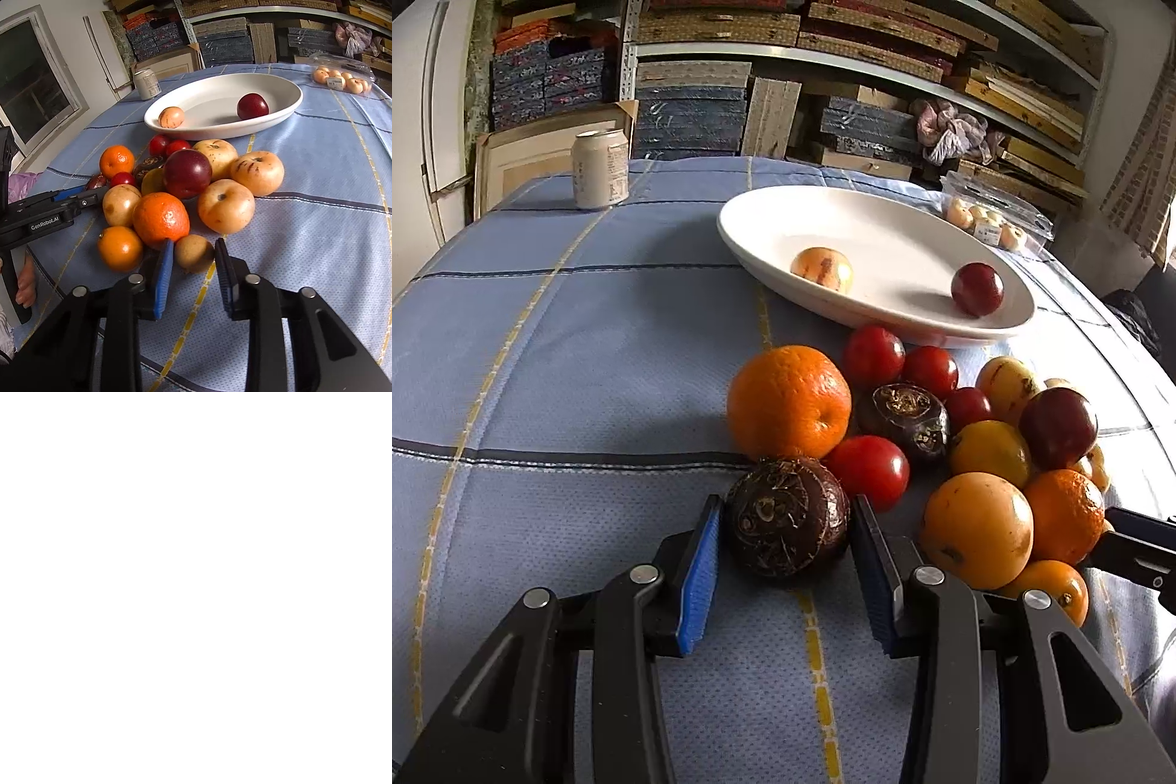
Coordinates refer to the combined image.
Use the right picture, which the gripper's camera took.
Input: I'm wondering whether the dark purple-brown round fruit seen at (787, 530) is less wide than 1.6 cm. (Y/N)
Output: N.
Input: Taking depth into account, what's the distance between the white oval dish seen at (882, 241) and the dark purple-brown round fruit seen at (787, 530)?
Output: Roughly 31.0 cm.
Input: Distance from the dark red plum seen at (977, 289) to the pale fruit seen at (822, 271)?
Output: Roughly 11.9 cm.
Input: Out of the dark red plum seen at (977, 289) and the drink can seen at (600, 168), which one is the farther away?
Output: The drink can.
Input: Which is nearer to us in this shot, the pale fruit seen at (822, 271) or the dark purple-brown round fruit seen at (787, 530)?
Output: The dark purple-brown round fruit.
